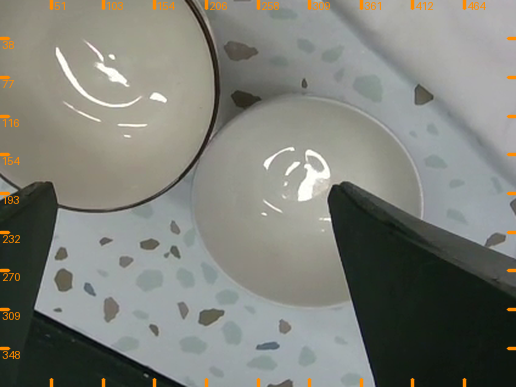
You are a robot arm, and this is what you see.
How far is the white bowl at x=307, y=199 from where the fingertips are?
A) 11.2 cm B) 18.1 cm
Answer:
B
